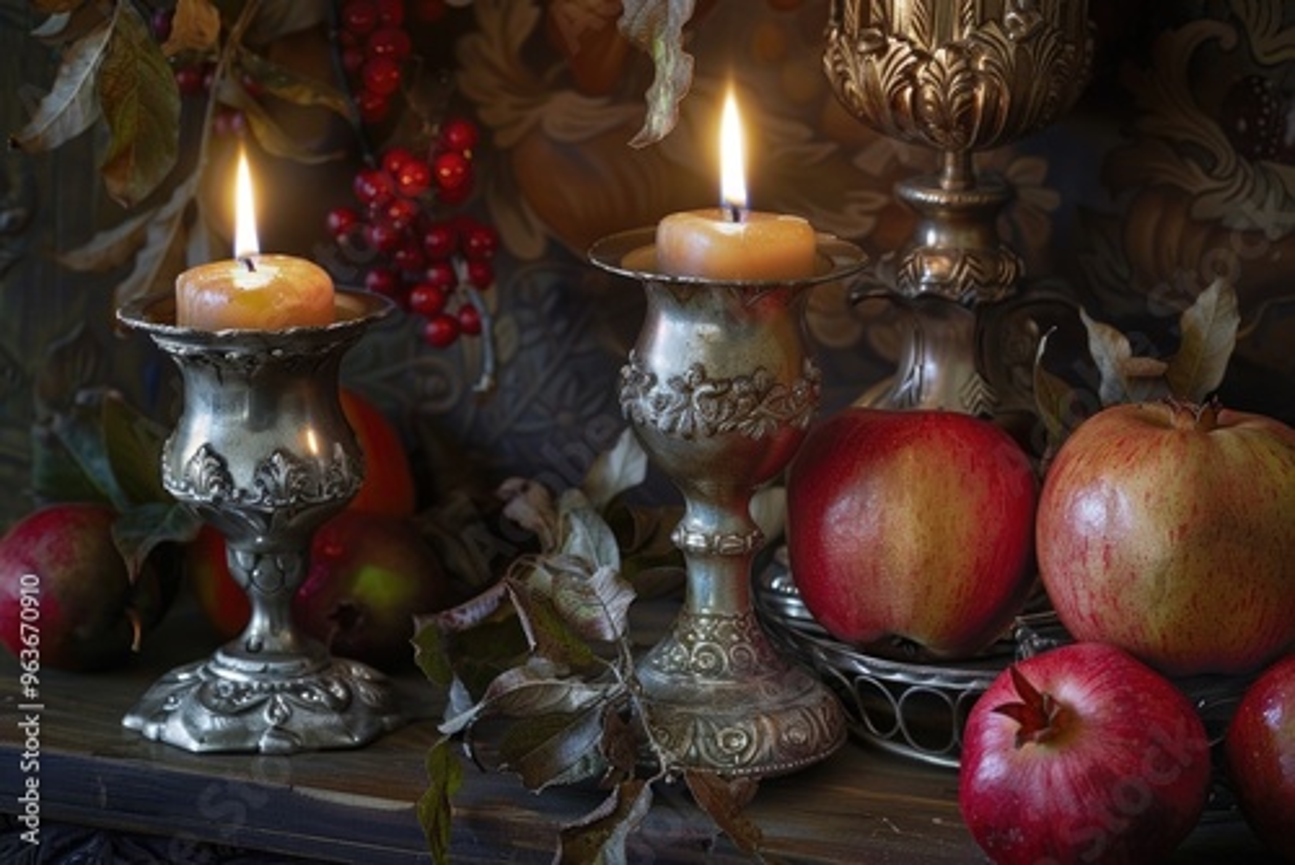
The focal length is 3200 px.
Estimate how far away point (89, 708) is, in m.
1.100
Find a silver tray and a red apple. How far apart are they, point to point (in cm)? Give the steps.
Silver tray: pixel (931, 685), depth ≈ 104.3 cm
Red apple: pixel (912, 529), depth ≈ 103.3 cm
Gap across the image ≈ 5.1 cm
Depth gap = 104.3 - 103.3 = 1.0 cm
Total distance = sqrt(gap across the image^2 + depth gap^2) = sqrt(5.1^2 + 1.0^2) = 5.2 cm
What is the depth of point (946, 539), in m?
1.032
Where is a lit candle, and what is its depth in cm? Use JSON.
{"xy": [734, 229], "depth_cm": 100.7}
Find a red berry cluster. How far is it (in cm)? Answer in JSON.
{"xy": [420, 234], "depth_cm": 118.2}
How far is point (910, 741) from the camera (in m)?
1.054
